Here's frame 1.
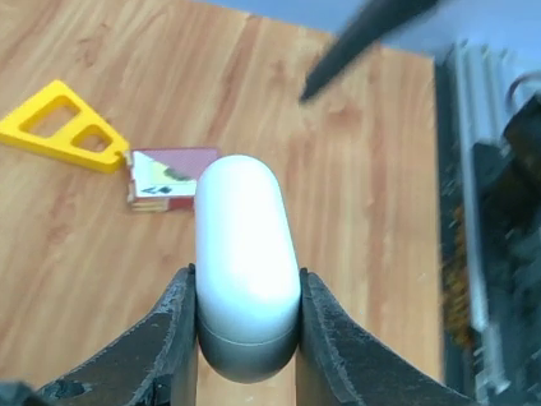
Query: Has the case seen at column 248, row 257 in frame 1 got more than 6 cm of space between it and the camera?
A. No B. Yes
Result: B
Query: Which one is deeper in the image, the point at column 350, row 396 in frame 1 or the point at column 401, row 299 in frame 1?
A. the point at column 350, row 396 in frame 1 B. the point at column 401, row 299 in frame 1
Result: B
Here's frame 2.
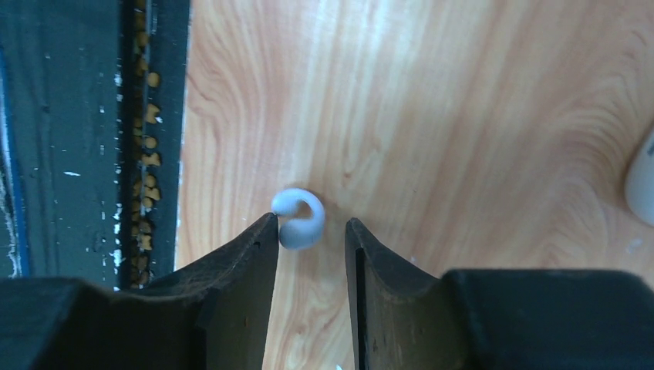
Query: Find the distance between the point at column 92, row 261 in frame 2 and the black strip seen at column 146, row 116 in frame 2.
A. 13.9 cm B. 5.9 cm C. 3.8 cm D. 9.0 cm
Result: D
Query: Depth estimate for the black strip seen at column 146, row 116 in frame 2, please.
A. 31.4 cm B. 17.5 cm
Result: B
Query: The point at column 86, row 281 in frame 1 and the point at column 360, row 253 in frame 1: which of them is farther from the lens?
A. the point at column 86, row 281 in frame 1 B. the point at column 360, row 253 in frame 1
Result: B
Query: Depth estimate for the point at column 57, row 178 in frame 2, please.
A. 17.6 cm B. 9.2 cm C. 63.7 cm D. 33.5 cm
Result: A
